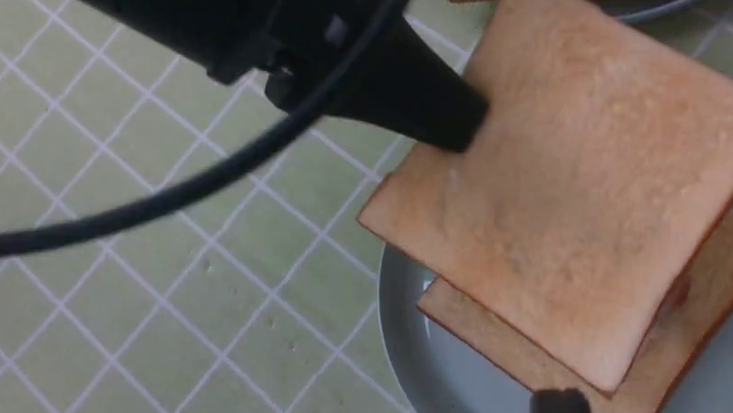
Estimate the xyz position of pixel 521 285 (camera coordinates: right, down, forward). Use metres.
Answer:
(0.056, 0.029, 0.296)

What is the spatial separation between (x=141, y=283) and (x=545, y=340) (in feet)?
0.798

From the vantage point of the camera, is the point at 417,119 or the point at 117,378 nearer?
the point at 417,119

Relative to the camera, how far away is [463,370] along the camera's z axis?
37.2 centimetres

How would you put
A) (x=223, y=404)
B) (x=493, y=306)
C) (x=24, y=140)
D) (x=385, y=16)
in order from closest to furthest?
1. (x=385, y=16)
2. (x=493, y=306)
3. (x=223, y=404)
4. (x=24, y=140)

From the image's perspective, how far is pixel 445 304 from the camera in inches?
14.49

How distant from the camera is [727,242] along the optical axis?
0.332m

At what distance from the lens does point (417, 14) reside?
0.447 metres

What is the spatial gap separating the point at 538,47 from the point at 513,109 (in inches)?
0.99

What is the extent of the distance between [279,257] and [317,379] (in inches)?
2.67

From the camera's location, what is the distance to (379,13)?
0.843 feet

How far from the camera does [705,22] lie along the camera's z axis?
389 mm

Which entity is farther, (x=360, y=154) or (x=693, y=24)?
(x=360, y=154)

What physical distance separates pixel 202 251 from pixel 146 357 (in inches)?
2.39

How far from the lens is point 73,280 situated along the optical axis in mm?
465

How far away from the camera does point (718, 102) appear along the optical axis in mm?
281

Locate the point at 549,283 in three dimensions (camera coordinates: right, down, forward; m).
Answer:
(0.066, 0.028, 0.292)

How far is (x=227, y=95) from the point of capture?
1.546ft

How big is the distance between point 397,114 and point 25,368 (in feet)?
0.910

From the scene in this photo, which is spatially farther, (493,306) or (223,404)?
(223,404)

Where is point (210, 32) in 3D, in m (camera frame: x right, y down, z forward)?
(-0.048, -0.054, 0.267)

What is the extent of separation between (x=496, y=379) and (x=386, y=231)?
96 millimetres

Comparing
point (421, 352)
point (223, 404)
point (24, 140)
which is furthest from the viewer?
point (24, 140)
